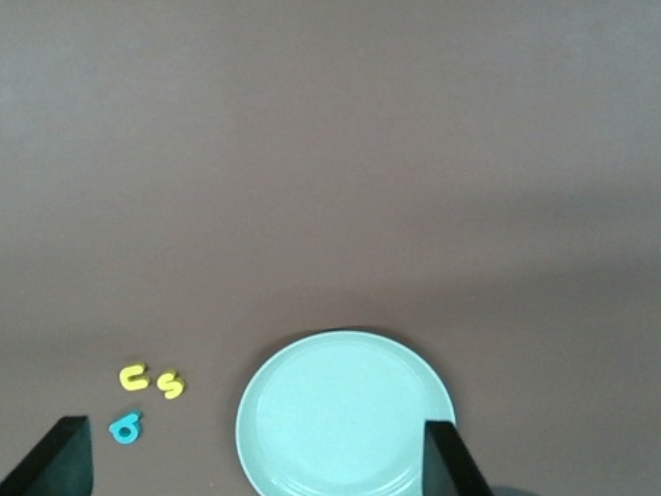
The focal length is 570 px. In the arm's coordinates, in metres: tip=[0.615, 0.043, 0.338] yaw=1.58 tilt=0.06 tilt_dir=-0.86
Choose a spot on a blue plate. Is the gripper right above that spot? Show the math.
Blue plate: at (333, 413)
Going straight down, the gripper lands at: (300, 235)
Gap right in the image ≈ 0.028 m
Gap up in the image ≈ -0.168 m
Image right, in the arm's axes = (cos(yaw), sin(yaw)) = (cos(1.58), sin(1.58)) = (-0.009, 1.000)
Image up, in the arm's axes = (-sin(yaw), cos(yaw)) = (-1.000, -0.009)
Move = gap right × image right + gap up × image up = 0.028 × (-0.009, 1.000) + (-0.168) × (-1.000, -0.009) = (0.168, 0.030) m
Goal = tip + move = (0.615, 0.043) + (0.168, 0.030) = (0.783, 0.073) m
Distance to move = √(0.168² + 0.030²) = 0.171 m
Lined up (within 0.02 m)? 0.171 ≥ 0.02, so no
